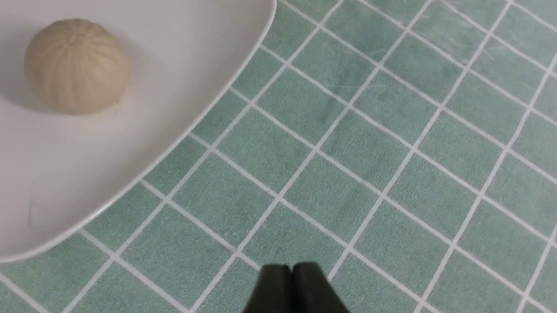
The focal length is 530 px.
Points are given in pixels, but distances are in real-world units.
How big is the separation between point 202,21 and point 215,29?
0.035 ft

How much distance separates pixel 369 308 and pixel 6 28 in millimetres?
265

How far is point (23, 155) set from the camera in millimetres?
281

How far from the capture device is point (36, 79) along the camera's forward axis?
0.887 ft

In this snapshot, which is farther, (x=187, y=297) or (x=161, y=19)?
(x=161, y=19)

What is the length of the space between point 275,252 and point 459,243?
4.27 inches

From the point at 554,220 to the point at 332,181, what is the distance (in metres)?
0.139

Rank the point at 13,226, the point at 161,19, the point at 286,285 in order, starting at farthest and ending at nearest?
the point at 161,19 > the point at 13,226 > the point at 286,285

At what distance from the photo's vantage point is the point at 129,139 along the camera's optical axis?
295mm

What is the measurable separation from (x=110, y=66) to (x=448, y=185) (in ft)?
0.681

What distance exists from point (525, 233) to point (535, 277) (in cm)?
2.6

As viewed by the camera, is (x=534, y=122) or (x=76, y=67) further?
(x=534, y=122)

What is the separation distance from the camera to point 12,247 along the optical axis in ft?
0.807

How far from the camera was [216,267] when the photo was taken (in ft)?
0.910

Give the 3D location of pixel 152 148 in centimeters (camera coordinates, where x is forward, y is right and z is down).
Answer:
(28.7, -6.9, -0.4)

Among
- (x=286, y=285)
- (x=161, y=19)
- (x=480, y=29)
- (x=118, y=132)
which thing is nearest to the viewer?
(x=286, y=285)

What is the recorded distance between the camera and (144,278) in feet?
0.881

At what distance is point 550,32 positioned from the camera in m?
0.399

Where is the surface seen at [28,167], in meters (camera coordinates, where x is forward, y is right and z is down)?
(0.278, -0.132, 0.006)

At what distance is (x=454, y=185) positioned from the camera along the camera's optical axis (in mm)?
326

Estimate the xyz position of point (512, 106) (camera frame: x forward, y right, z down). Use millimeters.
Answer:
(361, 157, -33)

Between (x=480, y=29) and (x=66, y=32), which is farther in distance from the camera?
(x=480, y=29)

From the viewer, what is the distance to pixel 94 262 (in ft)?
0.879
